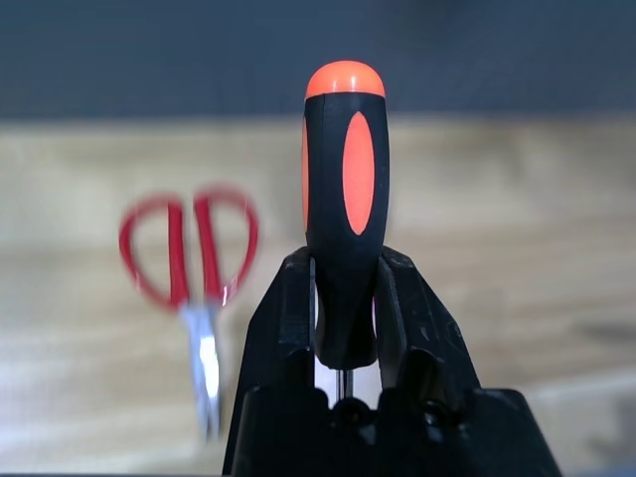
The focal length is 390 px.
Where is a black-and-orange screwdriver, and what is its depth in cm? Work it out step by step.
Location: (345, 129)
Edge pixels: (305, 227), (385, 227)
Size in pixels = 385 - 305 = 80 px
Real size ≈ 2.4 cm
Distance from the camera = focal length * real size / size in pixels = 390 * 2.4 / 80 = 11.7 cm
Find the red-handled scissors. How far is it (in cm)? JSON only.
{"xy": [200, 317], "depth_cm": 25.4}
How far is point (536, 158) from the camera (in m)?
0.357
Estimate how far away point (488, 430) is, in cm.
6.1
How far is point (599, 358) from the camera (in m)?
0.280
